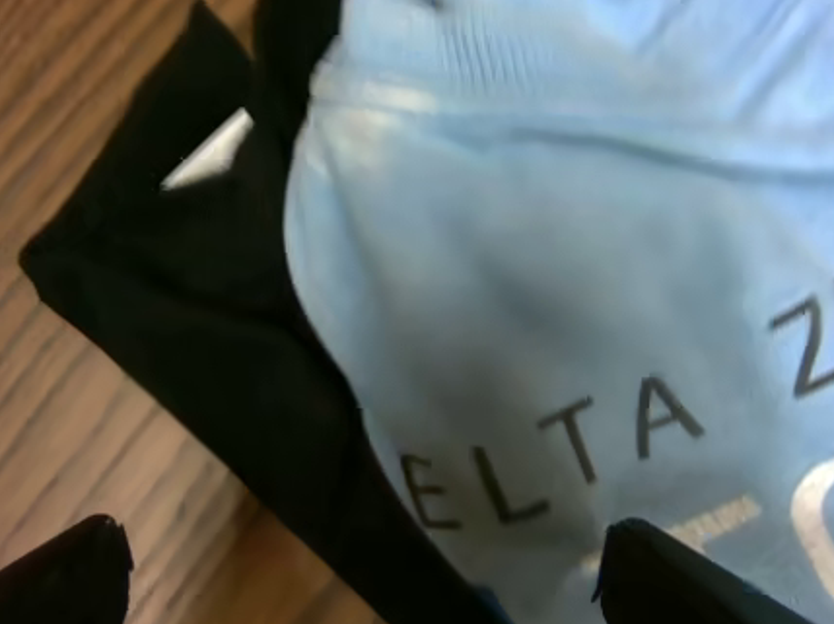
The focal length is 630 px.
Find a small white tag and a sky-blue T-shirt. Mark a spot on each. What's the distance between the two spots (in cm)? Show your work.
Small white tag: pixel (208, 152), depth ≈ 15.0 cm
Sky-blue T-shirt: pixel (584, 265), depth ≈ 11.8 cm
Offset across the image ≈ 8.3 cm
Depth offset = 15.0 - 11.8 = 3.2 cm
Total distance = √(offset across the image² + depth offset²) = √(8.3² + 3.2²) = 8.9 cm
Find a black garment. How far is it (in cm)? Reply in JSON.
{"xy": [195, 304], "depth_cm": 14.6}
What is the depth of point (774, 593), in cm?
10.5
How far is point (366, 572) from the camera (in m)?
0.139
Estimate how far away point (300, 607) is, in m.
0.138
